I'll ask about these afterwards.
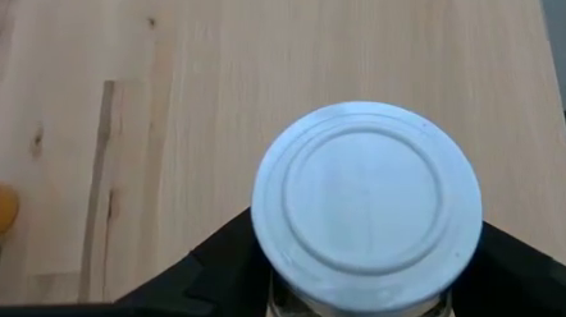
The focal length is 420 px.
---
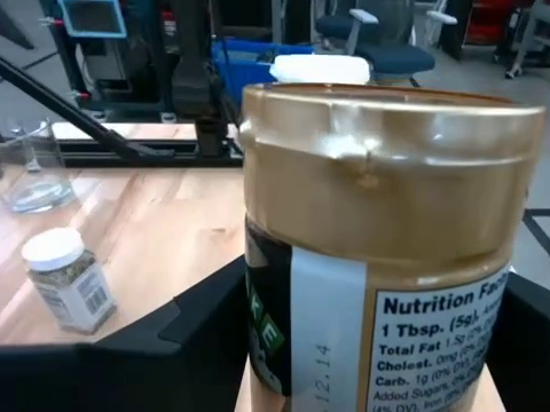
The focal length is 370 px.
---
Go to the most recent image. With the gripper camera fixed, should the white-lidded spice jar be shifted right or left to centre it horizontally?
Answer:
right
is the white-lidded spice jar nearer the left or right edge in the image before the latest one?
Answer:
right
